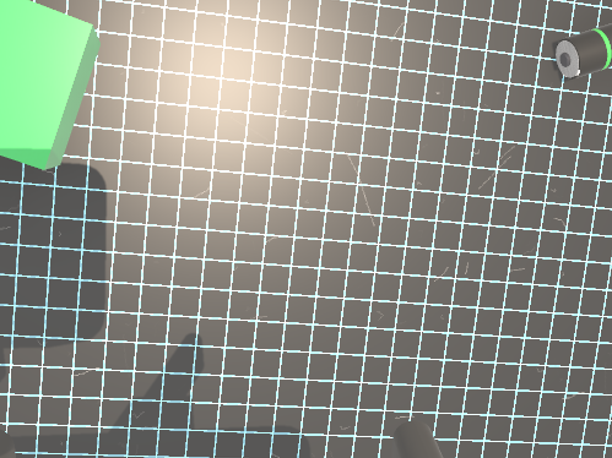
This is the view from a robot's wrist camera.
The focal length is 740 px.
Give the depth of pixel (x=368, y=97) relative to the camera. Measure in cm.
25.4
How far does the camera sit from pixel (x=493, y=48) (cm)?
26.1
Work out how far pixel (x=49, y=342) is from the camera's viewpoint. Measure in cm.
24.0
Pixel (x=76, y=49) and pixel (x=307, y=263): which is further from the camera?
pixel (x=307, y=263)
